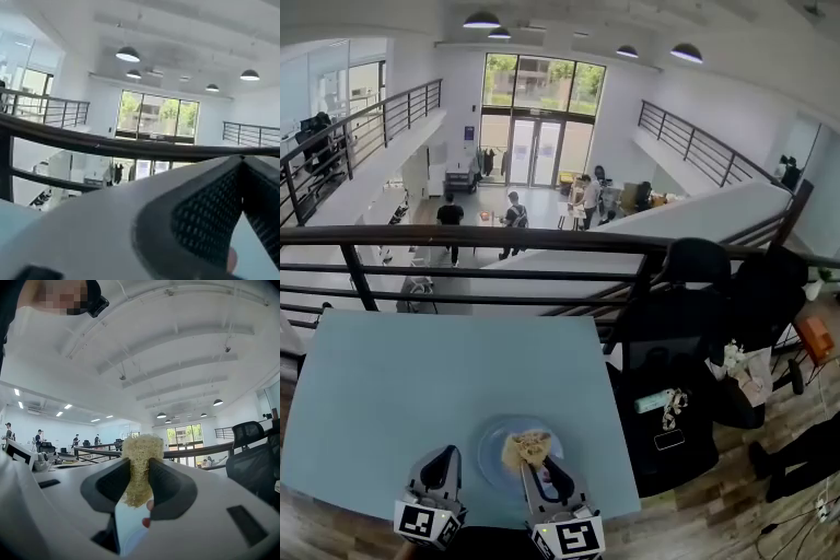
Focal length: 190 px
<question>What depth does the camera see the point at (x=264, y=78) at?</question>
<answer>About 4.89 m.</answer>
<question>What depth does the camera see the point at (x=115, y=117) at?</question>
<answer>About 7.02 m.</answer>
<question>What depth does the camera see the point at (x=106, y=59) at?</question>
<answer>About 6.45 m.</answer>
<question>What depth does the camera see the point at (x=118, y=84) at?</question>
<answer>About 6.85 m.</answer>
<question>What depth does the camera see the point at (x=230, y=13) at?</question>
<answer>About 3.32 m.</answer>
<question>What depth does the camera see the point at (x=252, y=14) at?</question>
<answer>About 3.07 m.</answer>
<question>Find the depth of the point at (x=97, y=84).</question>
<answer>About 6.88 m.</answer>
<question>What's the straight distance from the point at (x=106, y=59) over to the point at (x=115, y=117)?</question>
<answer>About 1.95 m.</answer>
